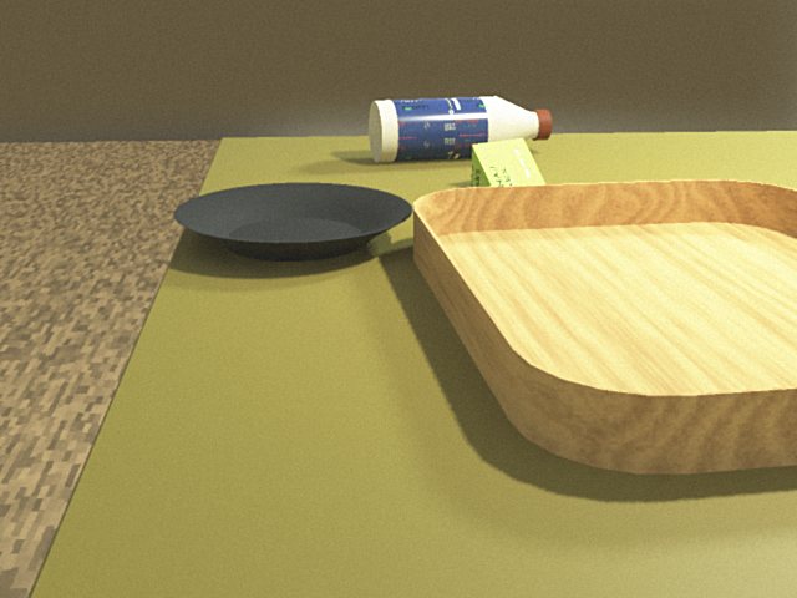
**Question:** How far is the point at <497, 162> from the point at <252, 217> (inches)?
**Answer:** 9

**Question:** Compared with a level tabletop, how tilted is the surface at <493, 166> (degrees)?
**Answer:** 48

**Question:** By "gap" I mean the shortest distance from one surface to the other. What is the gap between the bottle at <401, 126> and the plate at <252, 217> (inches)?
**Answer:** 7

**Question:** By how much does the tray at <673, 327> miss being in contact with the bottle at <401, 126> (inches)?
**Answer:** 9

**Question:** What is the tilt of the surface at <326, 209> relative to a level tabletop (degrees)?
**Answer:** 27

